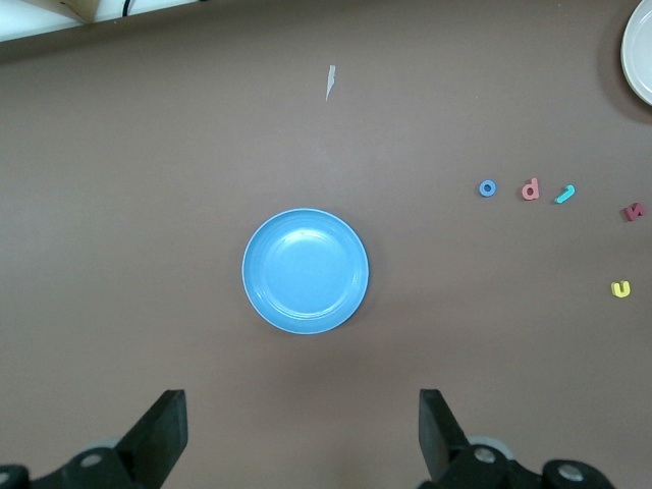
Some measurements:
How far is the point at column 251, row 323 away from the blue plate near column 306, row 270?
5.0 in

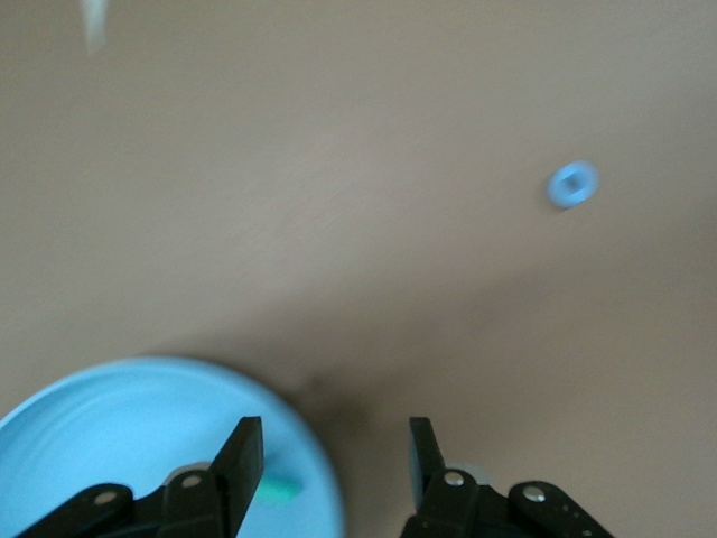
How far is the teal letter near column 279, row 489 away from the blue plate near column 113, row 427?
3.8 in

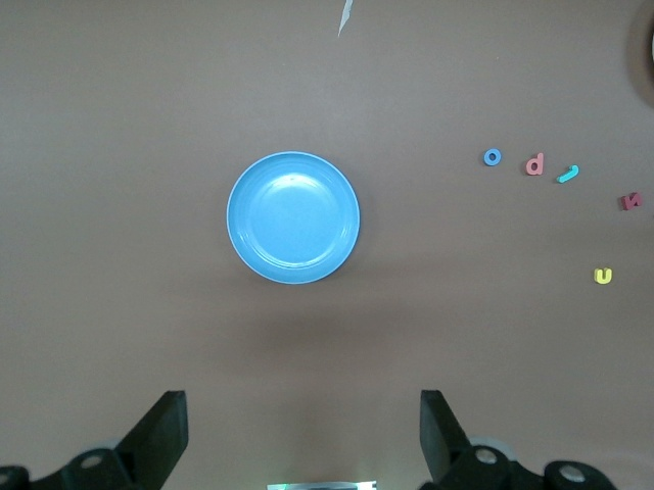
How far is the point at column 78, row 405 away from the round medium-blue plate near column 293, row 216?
19.3 in

